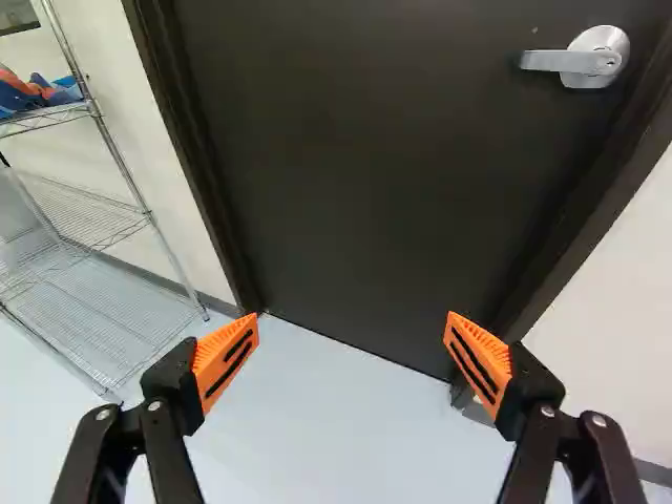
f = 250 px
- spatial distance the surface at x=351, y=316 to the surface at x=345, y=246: 34.0 centimeters.
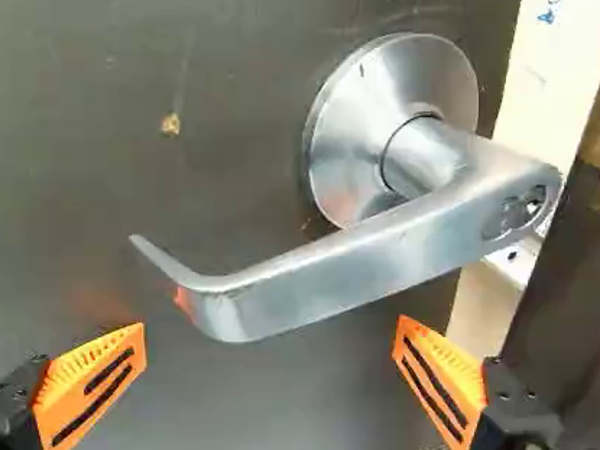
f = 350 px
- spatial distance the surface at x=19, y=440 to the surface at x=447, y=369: 15.2 centimeters.
